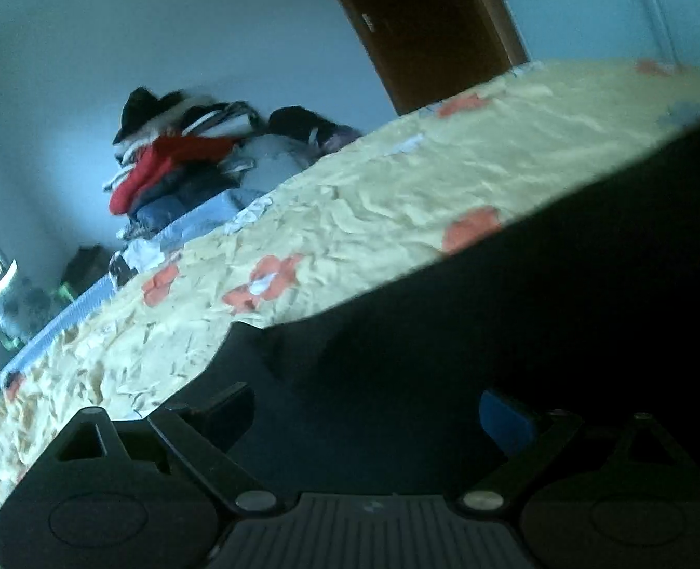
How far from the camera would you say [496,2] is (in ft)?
3.508

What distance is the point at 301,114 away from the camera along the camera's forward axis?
2.141 meters

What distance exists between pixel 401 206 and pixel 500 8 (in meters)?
1.310

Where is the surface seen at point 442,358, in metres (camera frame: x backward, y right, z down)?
(-0.164, 0.040, 0.033)

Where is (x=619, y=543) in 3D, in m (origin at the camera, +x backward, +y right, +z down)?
(-0.040, 0.043, 0.041)

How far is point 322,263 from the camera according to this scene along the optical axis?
326 millimetres

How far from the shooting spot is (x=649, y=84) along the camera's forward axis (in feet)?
0.995

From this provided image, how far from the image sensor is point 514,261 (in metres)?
0.187

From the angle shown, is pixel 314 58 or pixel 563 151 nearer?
pixel 563 151

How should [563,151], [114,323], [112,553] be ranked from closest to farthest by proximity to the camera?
[112,553] → [563,151] → [114,323]

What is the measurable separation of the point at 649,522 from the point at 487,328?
5.00 inches

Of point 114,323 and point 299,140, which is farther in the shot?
point 299,140

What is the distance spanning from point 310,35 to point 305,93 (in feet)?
1.280

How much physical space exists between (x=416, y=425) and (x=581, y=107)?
386 mm

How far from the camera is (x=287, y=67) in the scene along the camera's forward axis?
6.831 ft

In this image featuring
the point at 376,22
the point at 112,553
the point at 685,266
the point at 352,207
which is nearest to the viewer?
the point at 112,553

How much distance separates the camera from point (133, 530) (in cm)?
4.7

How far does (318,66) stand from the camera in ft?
6.894

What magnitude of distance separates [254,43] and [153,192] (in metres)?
1.142

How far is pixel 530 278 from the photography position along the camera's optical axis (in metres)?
0.175

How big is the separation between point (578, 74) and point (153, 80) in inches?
96.67

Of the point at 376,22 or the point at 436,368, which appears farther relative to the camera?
the point at 376,22

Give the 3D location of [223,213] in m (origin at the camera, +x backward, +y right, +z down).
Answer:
(-0.973, -0.336, -0.188)
